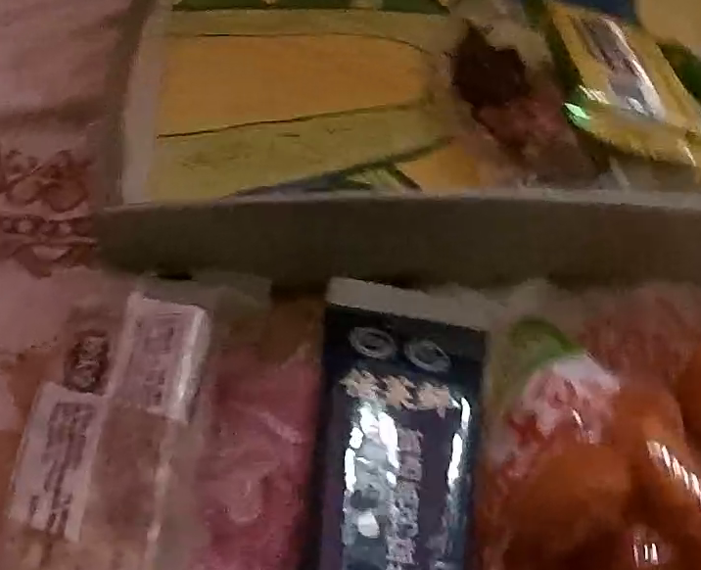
At which pixel can you see the dark blue stick packet, and how far away, in cm? (Use "not visible" if it's out of view.)
(388,536), 14 cm
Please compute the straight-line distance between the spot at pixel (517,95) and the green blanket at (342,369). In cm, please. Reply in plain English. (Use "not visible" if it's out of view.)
not visible
Which one is closer up, the spot at pixel (146,150) or the spot at pixel (36,309)? Reply in plain English.
The closer one is the spot at pixel (36,309).
